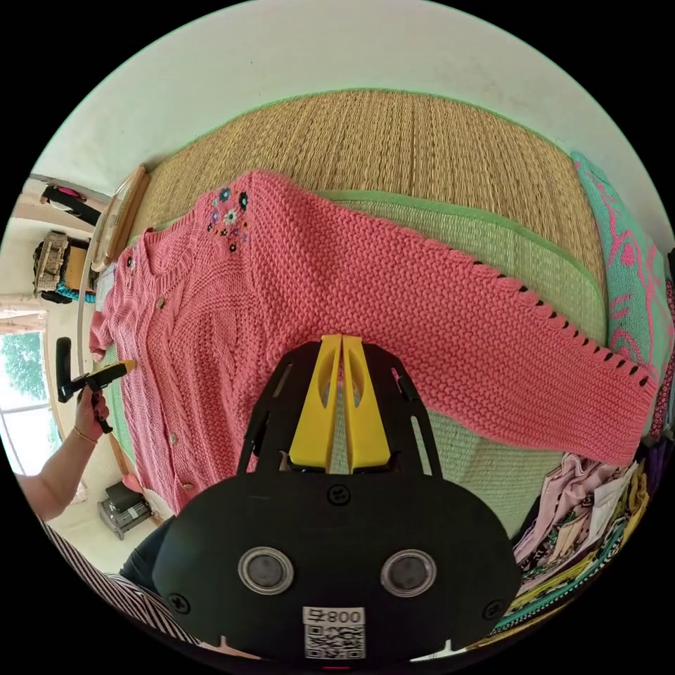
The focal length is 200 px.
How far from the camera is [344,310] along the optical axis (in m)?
0.147

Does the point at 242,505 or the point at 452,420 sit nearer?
the point at 242,505

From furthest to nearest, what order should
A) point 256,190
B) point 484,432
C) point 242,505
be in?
point 256,190, point 484,432, point 242,505

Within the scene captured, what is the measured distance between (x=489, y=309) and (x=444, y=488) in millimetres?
120

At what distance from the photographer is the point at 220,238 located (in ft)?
0.602

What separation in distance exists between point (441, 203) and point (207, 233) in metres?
0.258

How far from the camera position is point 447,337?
0.124 meters

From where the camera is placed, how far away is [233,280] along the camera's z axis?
180 millimetres

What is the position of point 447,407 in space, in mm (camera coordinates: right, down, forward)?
(78, 45, 123)

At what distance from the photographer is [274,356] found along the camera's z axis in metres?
0.152

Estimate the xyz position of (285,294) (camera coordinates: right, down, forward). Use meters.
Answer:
(-0.044, -0.041, 0.156)

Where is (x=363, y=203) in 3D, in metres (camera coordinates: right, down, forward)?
(0.023, -0.128, 0.153)

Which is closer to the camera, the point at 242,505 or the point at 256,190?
the point at 242,505

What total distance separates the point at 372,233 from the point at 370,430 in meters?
0.138

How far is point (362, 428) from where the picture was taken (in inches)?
2.72

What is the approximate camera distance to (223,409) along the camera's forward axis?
19.2cm

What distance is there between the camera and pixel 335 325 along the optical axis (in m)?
0.148

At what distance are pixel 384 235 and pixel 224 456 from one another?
0.281 meters

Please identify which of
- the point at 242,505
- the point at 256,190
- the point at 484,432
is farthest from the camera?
the point at 256,190

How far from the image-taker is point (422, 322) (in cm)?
13.0

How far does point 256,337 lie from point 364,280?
10.4cm

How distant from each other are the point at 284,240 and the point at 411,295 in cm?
11.3

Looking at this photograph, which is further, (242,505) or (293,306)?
(293,306)
